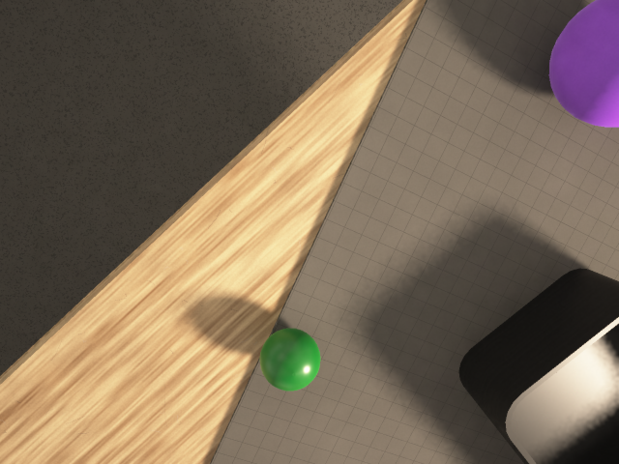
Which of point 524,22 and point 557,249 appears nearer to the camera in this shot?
point 524,22

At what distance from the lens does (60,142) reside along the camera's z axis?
96.5cm

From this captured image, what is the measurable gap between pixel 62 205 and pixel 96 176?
0.10 meters

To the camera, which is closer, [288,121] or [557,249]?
[288,121]

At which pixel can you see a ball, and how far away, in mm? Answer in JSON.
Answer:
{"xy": [289, 359], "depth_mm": 207}

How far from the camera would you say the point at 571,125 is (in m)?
0.23

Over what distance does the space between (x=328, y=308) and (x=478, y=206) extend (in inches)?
3.65

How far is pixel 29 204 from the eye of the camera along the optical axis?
38.65 inches

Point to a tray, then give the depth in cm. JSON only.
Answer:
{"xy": [534, 353], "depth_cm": 22.2}

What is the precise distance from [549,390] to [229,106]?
0.88 m

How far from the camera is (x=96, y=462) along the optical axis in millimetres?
236

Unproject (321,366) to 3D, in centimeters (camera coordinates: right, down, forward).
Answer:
(0.6, 7.1, 24.1)

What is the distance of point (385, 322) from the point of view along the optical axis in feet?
0.79

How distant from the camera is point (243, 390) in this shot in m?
0.24

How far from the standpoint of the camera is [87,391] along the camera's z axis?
8.93 inches

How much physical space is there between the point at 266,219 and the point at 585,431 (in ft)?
0.75

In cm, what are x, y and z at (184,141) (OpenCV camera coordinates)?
(-27.3, -19.7, 100.3)

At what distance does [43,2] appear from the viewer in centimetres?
90.5

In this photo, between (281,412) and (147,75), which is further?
(147,75)
